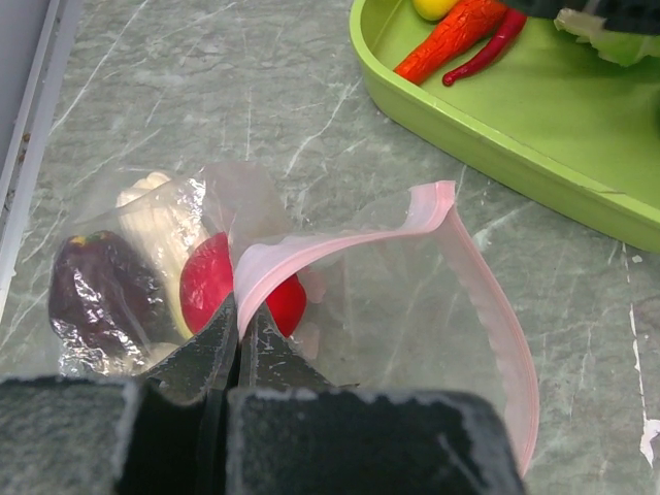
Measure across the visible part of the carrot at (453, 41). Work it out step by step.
Real span: about 3.2 cm
Endpoints: (437, 26), (463, 50)
Span in the image = sqrt((463 - 437)^2 + (50 - 26)^2) = 35 px
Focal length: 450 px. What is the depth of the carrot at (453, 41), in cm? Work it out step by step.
Distance from the camera = focal length * real span / span in the image = 450 * 3.2 / 35 = 41.1 cm
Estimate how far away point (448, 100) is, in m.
0.394
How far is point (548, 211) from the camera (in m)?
0.367
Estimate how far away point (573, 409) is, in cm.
32.5
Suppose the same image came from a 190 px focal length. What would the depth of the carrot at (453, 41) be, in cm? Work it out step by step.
Distance from the camera = focal length * real span / span in the image = 190 * 3.2 / 35 = 17.4 cm
